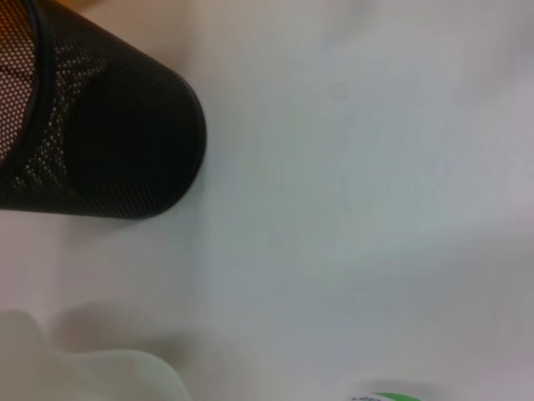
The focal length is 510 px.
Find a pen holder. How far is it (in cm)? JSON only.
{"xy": [92, 143], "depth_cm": 17.7}
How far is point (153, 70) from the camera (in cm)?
22.0
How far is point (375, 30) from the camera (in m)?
0.217
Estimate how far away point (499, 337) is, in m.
0.192
